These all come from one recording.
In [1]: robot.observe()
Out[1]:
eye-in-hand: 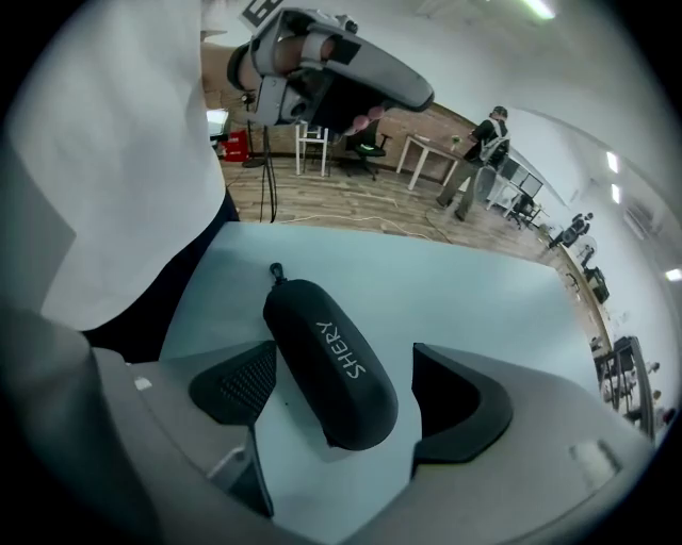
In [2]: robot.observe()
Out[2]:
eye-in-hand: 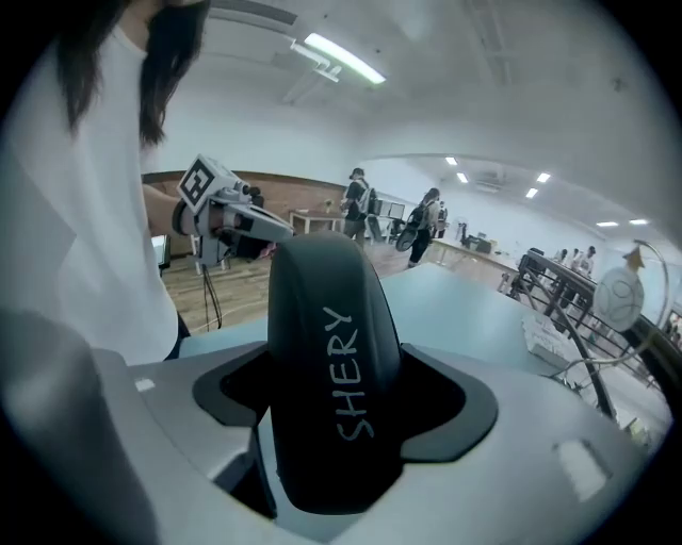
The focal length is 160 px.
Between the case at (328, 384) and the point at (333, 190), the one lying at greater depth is the point at (333, 190).
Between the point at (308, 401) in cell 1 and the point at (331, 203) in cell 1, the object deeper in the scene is the point at (331, 203) in cell 1.
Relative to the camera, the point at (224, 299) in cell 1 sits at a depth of 16.8 cm.
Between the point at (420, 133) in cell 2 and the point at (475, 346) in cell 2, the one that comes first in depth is the point at (475, 346) in cell 2.
